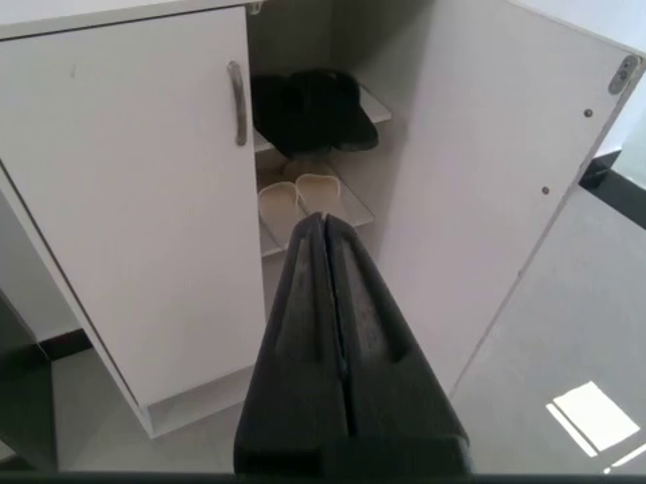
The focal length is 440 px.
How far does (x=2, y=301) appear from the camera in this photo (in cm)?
77.6

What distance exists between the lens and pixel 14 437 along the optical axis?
0.66m

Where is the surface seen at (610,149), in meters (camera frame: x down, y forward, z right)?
(-0.305, 1.523, 0.946)

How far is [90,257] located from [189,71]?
0.855 ft

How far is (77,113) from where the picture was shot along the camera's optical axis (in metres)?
0.42

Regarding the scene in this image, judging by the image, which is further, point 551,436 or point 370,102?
point 551,436

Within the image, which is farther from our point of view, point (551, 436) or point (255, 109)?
point (551, 436)

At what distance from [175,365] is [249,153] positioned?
0.41 m

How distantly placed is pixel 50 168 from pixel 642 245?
148.9 centimetres

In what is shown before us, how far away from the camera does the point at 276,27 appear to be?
2.357ft

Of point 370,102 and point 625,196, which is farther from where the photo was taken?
point 625,196

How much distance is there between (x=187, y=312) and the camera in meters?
0.66

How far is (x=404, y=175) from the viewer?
0.71m

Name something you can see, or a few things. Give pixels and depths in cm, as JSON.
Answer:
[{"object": "white slippers", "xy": [296, 202], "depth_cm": 79.6}]

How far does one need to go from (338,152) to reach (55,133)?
0.52 metres

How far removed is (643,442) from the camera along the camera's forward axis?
3.137 feet

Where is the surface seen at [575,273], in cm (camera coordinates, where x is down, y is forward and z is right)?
(8.6, 123.0, 67.6)

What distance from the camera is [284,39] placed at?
0.74m
